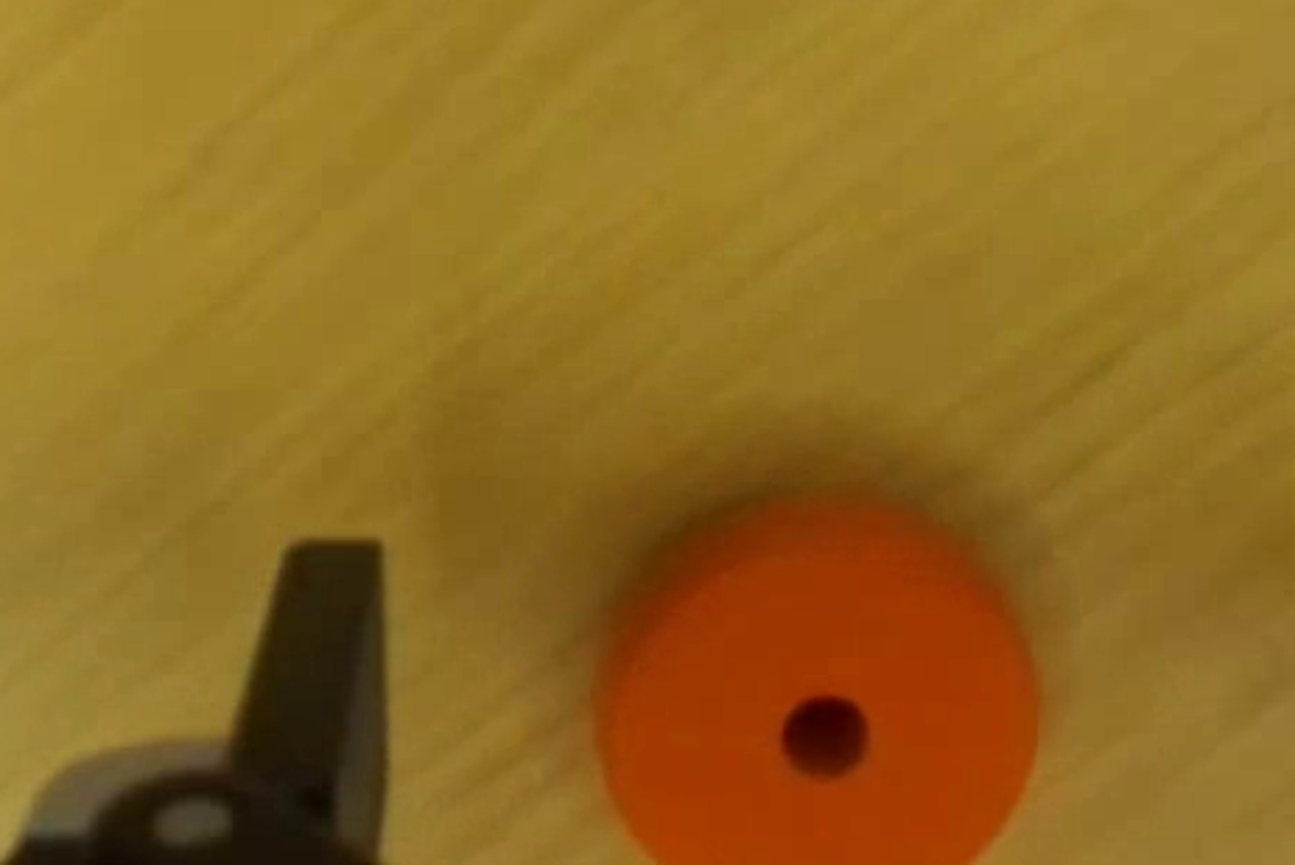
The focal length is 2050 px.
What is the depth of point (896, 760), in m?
0.17
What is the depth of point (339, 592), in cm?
14.4
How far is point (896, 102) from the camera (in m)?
0.17
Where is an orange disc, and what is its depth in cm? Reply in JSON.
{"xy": [812, 704], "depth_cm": 17.7}
